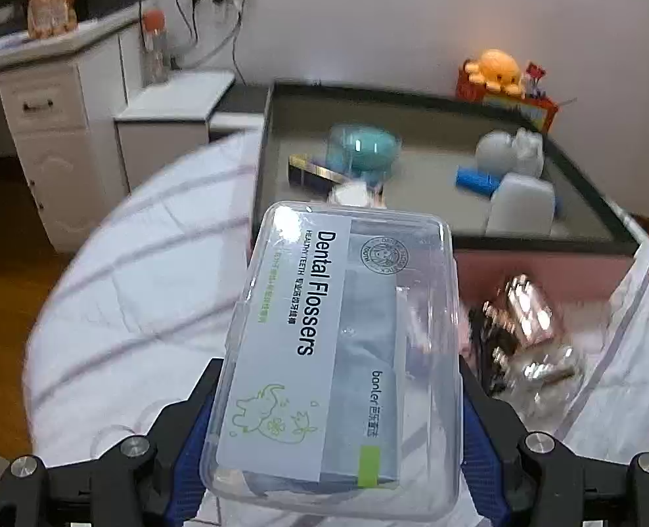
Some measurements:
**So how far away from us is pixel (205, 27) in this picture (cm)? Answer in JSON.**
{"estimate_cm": 119.3}

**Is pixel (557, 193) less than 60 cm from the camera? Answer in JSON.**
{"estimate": true}

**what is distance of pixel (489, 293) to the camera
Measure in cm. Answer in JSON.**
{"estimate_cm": 23.8}

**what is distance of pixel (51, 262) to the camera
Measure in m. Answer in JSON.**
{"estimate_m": 1.161}

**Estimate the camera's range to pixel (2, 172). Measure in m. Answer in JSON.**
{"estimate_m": 1.513}

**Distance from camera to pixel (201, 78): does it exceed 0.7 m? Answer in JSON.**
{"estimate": true}

